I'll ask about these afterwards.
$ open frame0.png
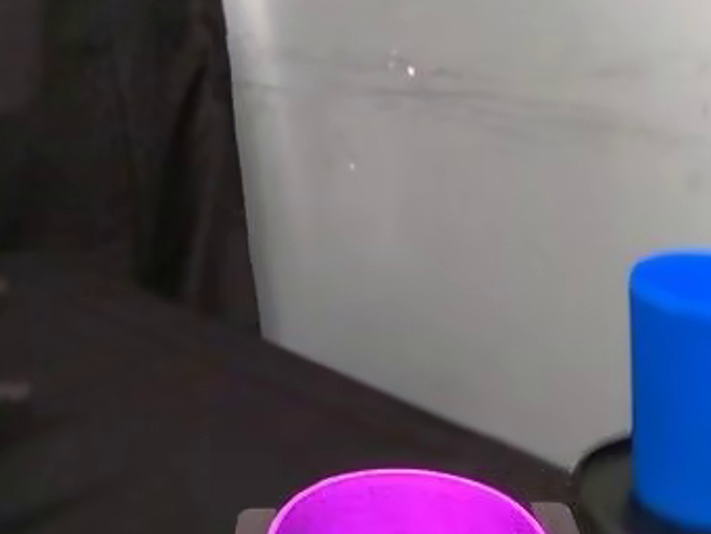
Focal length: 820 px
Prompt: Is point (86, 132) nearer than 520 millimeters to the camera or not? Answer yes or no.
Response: No.

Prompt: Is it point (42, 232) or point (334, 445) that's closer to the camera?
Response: Point (334, 445).

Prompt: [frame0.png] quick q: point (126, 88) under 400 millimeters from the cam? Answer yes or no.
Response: No.

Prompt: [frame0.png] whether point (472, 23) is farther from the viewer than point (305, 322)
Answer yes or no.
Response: No.

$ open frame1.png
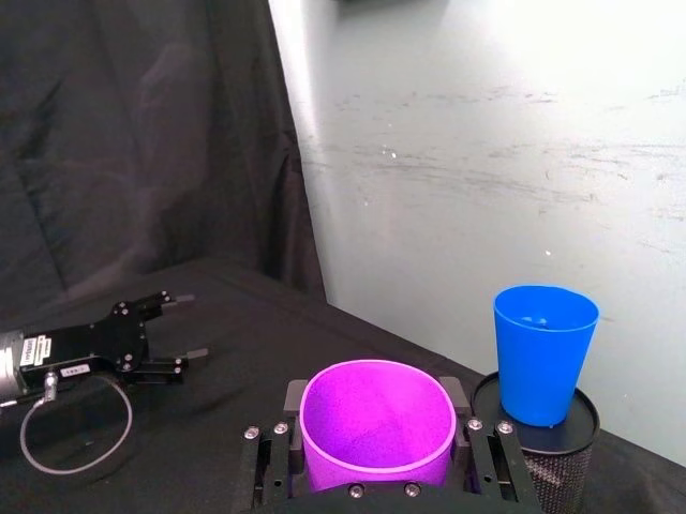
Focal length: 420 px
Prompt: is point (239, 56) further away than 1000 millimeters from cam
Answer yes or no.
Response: No.

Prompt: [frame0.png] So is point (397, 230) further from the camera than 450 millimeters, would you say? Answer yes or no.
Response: Yes.

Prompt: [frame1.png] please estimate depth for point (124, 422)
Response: 459 millimeters.

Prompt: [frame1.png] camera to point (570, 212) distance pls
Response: 639 millimeters.

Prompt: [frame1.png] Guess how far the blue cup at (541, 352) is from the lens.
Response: 255 millimeters.

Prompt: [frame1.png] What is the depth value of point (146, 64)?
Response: 762 millimeters.

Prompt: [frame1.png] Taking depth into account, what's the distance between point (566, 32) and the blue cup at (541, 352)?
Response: 513 millimeters.

